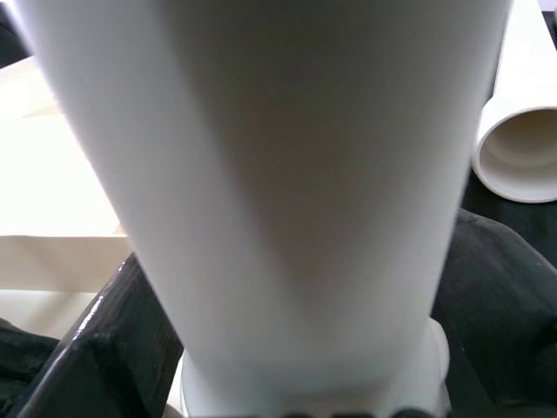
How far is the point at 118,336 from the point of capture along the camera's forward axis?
0.186 feet

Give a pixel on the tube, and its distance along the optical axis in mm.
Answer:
(287, 175), 46 mm

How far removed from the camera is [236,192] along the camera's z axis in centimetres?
4.7

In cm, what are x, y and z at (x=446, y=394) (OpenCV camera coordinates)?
(3.2, 3.7, 6.7)

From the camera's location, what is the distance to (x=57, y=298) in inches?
8.41

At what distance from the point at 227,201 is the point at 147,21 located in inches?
0.91

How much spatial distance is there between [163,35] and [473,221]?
0.062m

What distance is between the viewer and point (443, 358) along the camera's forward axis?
0.067 m

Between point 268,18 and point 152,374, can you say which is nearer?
point 268,18

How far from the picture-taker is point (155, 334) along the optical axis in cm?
6.2

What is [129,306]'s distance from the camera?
6.0cm

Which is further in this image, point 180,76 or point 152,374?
point 152,374

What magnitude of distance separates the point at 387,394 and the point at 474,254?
0.029 meters

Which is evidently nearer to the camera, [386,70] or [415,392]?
[386,70]

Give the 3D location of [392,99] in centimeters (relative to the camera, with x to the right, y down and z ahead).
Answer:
(1.4, -1.2, 4.2)

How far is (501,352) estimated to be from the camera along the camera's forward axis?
5.9 centimetres

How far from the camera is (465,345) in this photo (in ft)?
0.211

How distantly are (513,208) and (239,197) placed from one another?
0.208 meters
